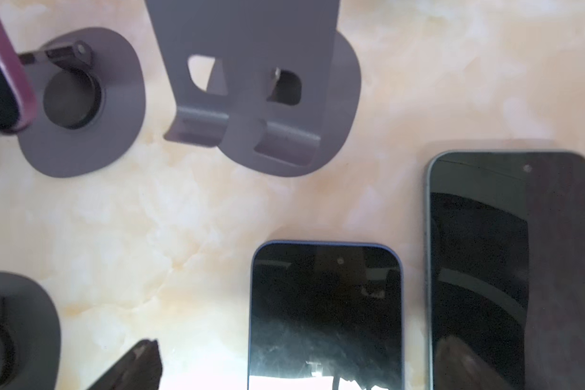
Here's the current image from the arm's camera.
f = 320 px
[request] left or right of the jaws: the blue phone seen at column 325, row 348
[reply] right
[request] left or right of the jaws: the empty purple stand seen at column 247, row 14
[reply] left
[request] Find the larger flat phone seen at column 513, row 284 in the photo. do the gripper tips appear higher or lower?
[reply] lower
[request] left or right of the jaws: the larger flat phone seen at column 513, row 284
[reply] right
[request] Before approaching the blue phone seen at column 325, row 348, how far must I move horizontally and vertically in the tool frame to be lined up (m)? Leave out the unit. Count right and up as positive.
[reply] [0.015, -0.046]
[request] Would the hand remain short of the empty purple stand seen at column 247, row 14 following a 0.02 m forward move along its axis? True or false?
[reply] true
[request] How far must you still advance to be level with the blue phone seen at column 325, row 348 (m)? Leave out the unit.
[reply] 0.037
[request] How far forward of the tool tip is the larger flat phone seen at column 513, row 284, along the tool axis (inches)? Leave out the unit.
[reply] 1.7
